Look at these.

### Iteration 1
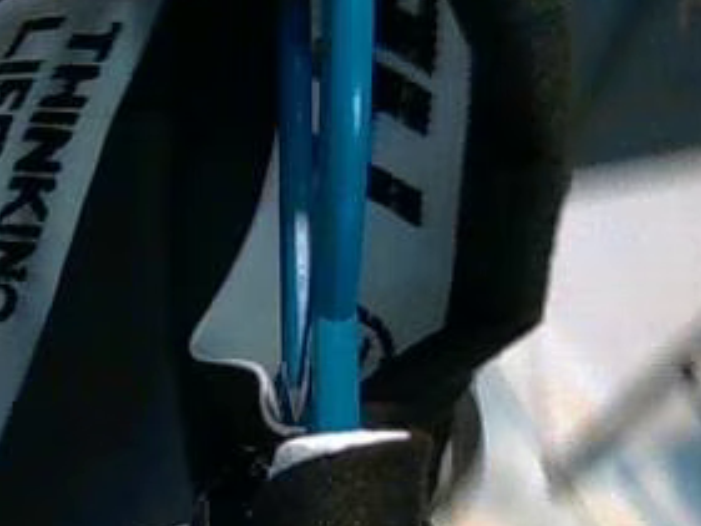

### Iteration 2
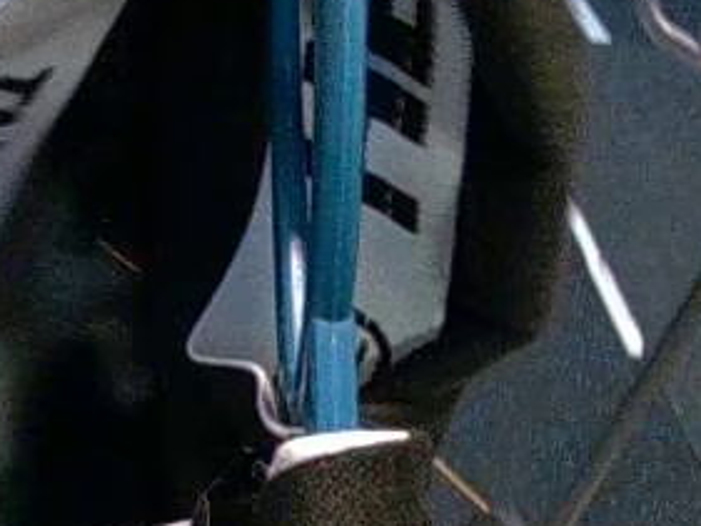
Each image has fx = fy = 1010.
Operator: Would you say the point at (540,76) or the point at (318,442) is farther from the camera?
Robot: the point at (540,76)
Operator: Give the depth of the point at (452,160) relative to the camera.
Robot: 5.0 inches
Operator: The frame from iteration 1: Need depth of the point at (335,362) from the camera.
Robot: 3.6 inches
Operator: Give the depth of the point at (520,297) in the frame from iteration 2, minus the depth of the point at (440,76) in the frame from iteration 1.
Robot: 1.3 inches
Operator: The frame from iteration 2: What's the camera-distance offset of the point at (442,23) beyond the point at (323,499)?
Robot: 1.6 inches
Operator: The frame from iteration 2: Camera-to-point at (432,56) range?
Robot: 4.7 inches
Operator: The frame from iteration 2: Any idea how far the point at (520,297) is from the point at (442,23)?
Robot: 1.5 inches
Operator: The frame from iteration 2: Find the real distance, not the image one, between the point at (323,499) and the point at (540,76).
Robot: 2.4 inches
